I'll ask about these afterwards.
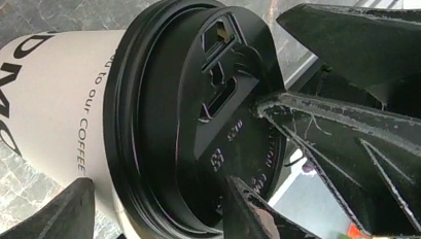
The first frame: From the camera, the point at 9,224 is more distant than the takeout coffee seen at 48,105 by 71 millimetres.
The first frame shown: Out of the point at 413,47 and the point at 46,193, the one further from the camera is the point at 46,193.
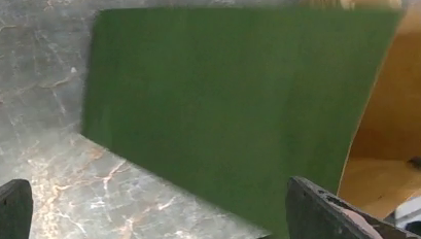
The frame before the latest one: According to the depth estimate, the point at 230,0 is 352 millimetres from the camera.
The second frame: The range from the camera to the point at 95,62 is 377 millimetres.
